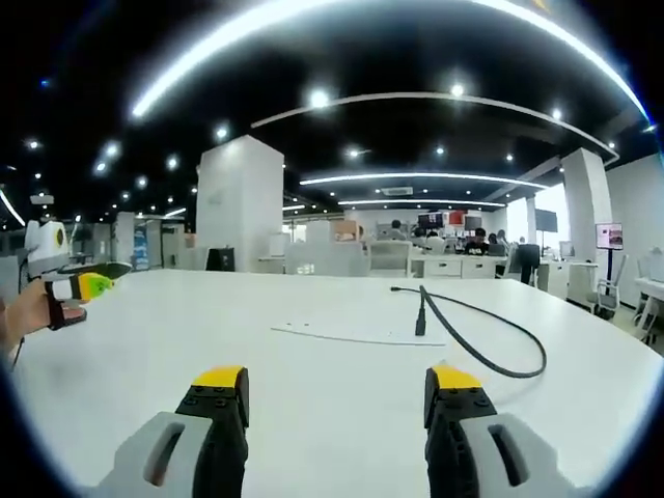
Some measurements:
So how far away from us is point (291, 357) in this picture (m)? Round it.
approx. 0.3 m
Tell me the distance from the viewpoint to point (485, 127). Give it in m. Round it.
approx. 2.5 m
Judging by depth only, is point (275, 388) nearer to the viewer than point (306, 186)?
yes
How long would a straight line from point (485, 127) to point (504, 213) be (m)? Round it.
approx. 3.9 m
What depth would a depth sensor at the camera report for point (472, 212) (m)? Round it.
approx. 5.7 m
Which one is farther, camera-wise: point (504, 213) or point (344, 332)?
point (504, 213)
